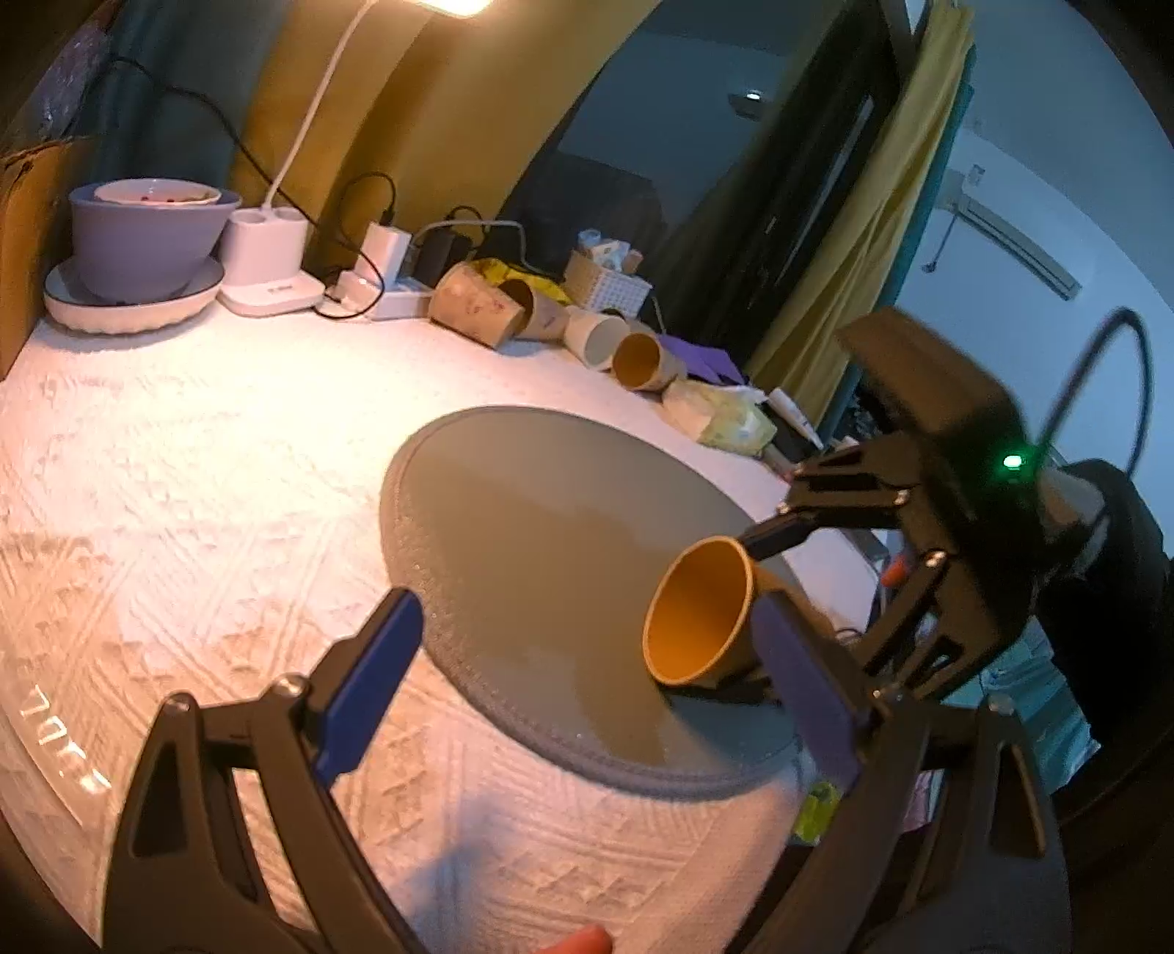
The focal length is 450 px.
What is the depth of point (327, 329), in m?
0.323
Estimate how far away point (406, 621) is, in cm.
10.2
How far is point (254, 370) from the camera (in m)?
0.231
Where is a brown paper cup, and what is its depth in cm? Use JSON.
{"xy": [642, 365], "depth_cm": 53.5}
